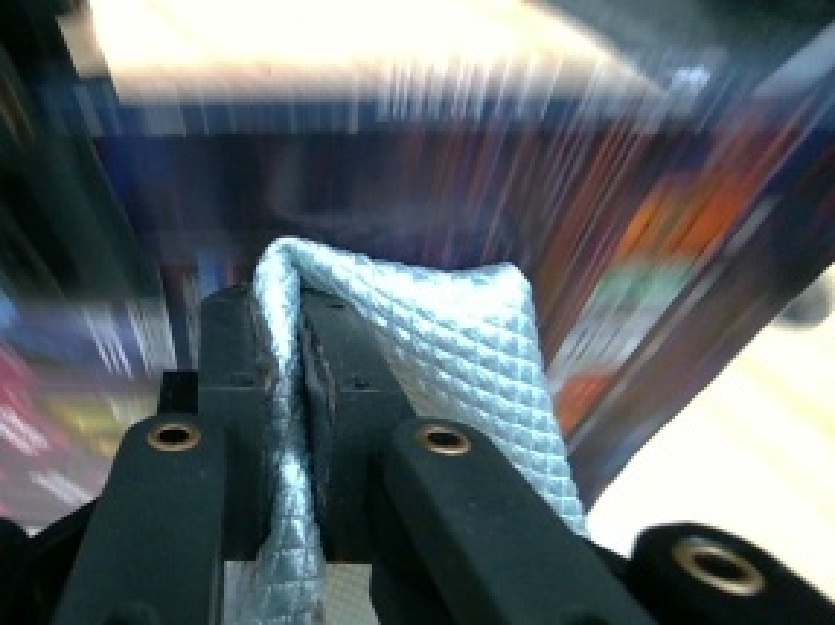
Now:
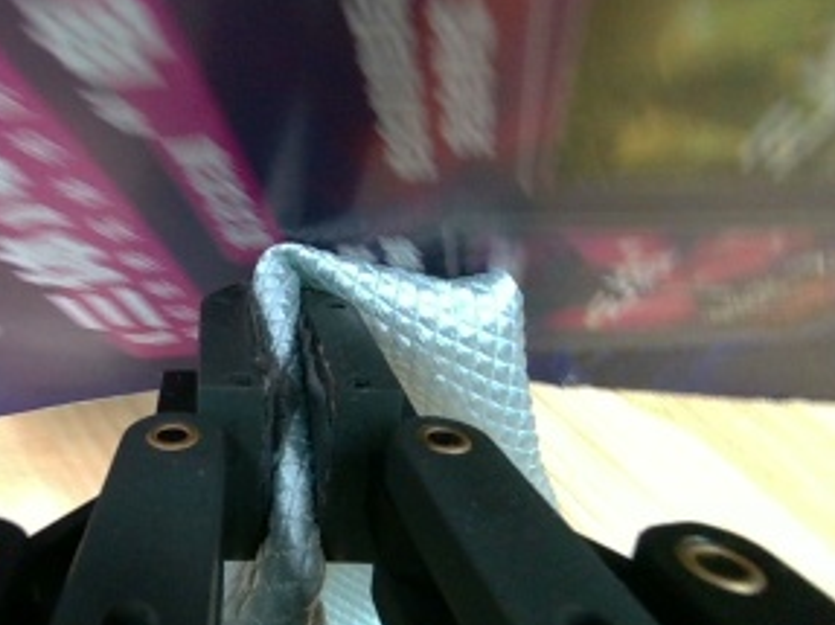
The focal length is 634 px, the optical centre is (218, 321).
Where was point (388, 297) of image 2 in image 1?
moved
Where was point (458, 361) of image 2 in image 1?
moved
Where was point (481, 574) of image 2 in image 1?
on the gripper
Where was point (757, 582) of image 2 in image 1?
on the gripper
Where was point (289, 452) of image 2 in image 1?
moved
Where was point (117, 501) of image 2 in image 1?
on the gripper
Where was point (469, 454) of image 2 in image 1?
on the gripper
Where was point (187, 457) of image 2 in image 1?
on the gripper
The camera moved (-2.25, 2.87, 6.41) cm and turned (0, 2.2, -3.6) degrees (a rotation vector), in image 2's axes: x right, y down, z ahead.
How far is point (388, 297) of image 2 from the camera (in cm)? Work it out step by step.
Same point in image 1: it moved, so can't triangulate
Depth ~ 9.8 cm
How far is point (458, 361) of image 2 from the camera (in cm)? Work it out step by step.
Same point in image 1: it moved, so can't triangulate
Depth ~ 9.9 cm
